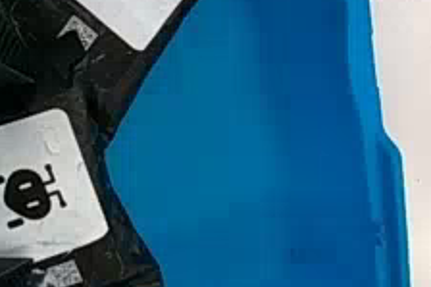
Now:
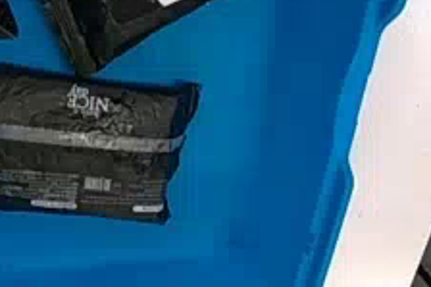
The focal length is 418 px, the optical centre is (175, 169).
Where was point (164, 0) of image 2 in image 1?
[131, 44]
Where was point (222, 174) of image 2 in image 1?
[257, 191]
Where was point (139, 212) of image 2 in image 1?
moved
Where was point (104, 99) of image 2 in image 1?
moved
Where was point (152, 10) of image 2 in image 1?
[123, 58]
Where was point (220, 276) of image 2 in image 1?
out of view
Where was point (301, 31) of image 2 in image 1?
[282, 19]
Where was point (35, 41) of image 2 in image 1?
hidden
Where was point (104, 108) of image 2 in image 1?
moved
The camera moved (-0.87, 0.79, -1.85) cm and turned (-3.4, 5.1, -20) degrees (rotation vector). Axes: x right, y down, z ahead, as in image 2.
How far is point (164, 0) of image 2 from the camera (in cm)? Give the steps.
Same point in image 1: (131, 44)
Lens distortion: small
Corrected for the turn = (131, 44) rotated by (3.4, -5.1, 20) degrees = (144, 1)
Disparity in x = 144 − 164 = -20 px
Pixels from centre = 144 − 175 = -31 px
Depth = (focal length × move right − pixels from centre × move ahead) ÷ disparity = (418 × (-0.87) − (-31) × (-1.85)) ÷ (-20) = (-363.66 − 57.35) ÷ (-20) = -421.01 ÷ (-20) = 21.1 cm
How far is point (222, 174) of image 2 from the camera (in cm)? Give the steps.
Same point in image 1: (257, 191)
Lens distortion: small
Corrected for the turn = (257, 191) rotated by (3.4, -5.1, 20) degrees = (211, 186)
Disparity in y = 186 − 174 = 12 px
Pixels from centre = 186 − 169 = 17 px
Depth = (focal length × move down − pixels from centre × move ahead) ÷ disparity = (418 × 0.79 − 17 × (-1.85)) ÷ 12 = (330.22 − (-31.45)) ÷ 12 = 361.67 ÷ 12 = 30.1 cm
